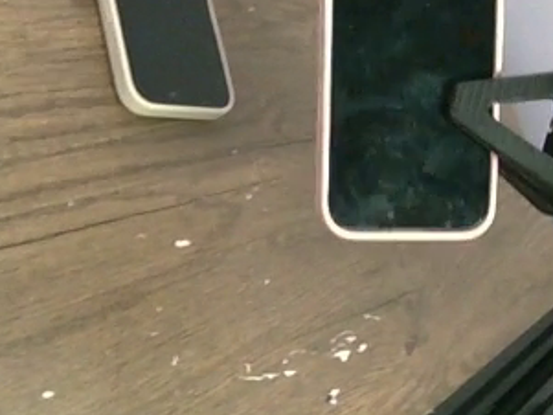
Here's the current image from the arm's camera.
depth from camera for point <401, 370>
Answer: about 47.7 centimeters
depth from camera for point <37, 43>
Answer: about 33.8 centimeters
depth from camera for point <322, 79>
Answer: about 29.5 centimeters
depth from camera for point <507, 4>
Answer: about 76.6 centimeters
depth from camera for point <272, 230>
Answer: about 42.4 centimeters
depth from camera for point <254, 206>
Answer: about 41.7 centimeters
